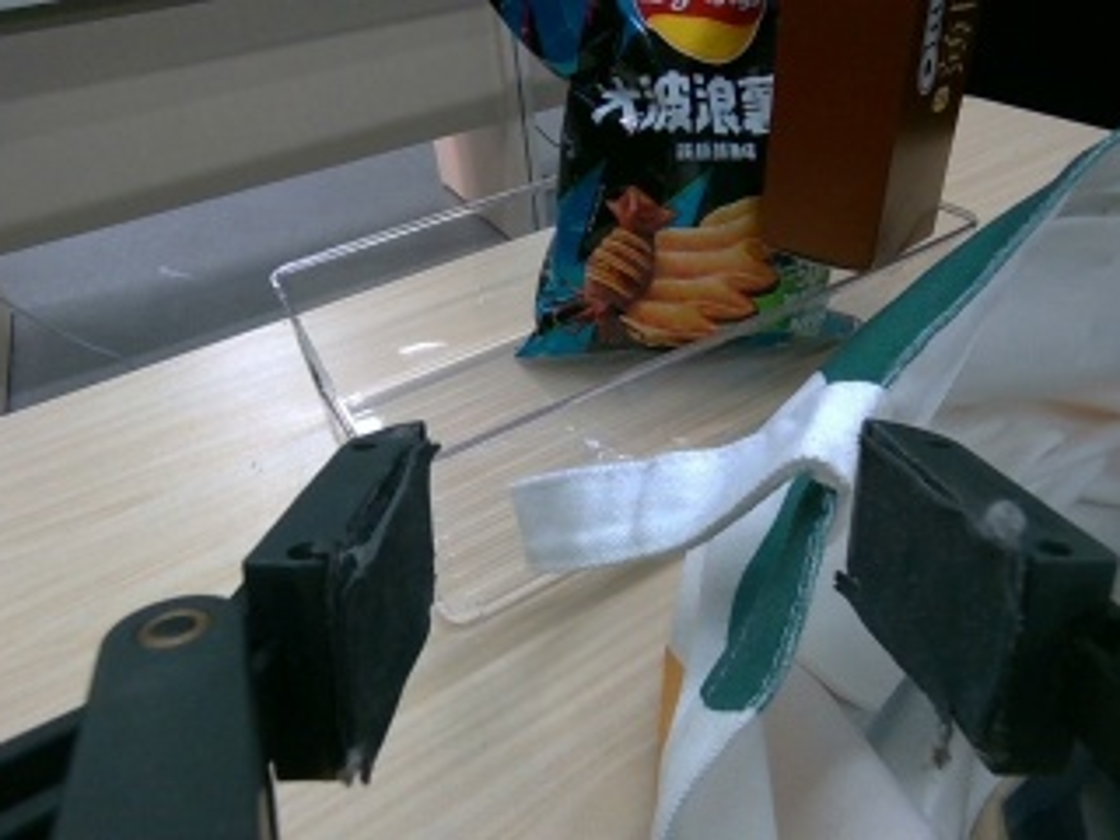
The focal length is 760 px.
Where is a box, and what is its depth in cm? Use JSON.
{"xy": [869, 54], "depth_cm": 25.7}
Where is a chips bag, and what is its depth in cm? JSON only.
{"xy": [663, 271], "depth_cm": 32.8}
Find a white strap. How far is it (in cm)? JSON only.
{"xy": [628, 512], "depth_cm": 17.2}
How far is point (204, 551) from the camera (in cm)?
30.7
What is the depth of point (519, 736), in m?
0.238
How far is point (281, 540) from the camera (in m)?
0.073
